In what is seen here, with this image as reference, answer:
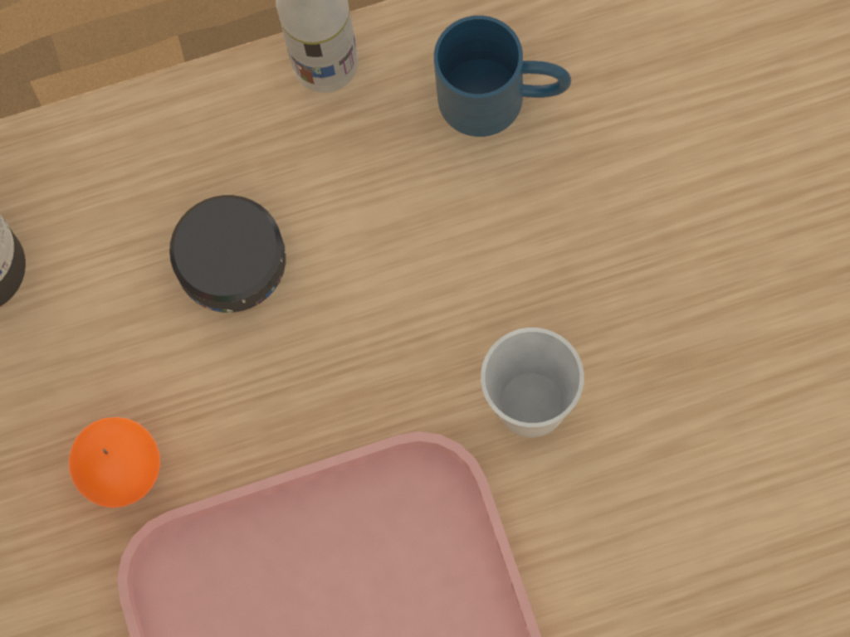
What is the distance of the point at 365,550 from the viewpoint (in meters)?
1.527

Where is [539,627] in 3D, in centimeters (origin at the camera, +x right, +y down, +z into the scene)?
(8.3, 22.3, 150.9)

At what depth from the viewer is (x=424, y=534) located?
1529 mm

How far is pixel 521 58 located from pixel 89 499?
45.2 centimetres

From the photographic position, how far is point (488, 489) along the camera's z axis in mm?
1513

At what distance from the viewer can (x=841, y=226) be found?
5.197 ft

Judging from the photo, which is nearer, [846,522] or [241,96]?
[846,522]

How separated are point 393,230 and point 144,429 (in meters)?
0.244

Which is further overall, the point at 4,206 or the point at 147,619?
the point at 4,206

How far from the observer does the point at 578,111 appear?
1620 mm

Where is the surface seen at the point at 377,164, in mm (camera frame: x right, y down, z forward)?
(-37, -119, 1615)

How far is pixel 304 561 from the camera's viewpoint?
152.7 cm

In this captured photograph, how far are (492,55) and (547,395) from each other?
0.891 feet

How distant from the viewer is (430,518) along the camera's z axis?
1.532 m

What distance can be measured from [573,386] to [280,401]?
0.223 meters

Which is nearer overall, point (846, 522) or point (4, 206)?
point (846, 522)

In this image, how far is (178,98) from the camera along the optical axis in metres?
1.638
